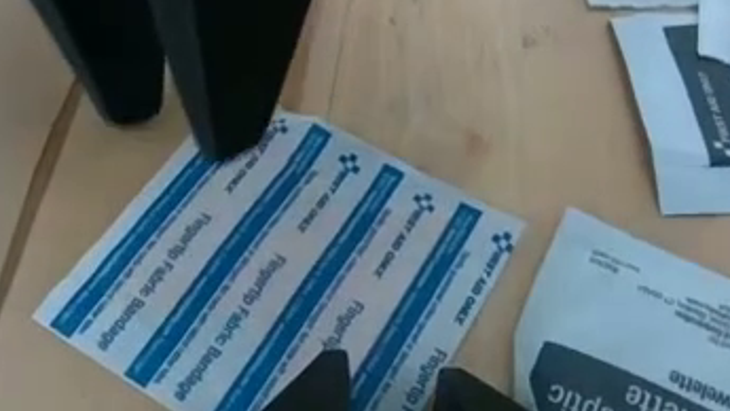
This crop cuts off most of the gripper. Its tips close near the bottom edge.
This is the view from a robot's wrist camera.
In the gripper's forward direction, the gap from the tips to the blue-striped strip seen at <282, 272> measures 2.1 cm.
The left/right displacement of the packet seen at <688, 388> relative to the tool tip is 4.9 cm to the right.
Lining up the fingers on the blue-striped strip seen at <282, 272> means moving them 1.9 cm to the left and 1.3 cm up.
